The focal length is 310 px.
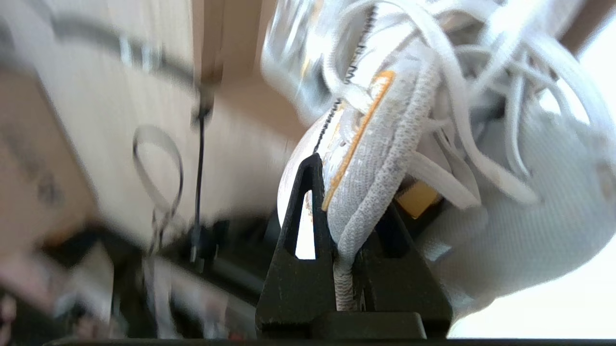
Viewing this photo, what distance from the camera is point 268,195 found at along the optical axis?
0.656 meters

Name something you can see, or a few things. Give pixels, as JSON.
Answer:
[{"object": "collar", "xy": [370, 192]}]

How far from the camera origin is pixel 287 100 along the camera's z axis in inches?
16.36

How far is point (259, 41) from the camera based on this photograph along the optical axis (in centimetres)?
42.9
